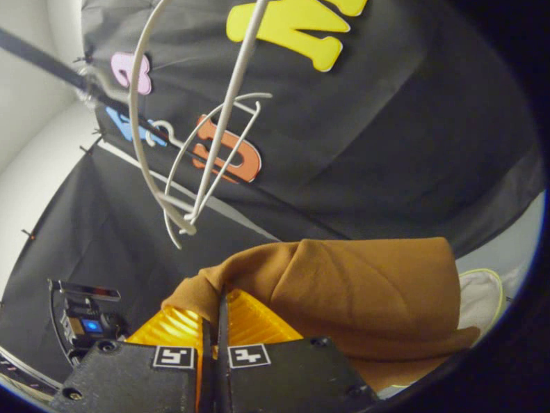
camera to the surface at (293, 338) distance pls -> 86mm
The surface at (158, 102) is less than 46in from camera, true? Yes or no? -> Yes
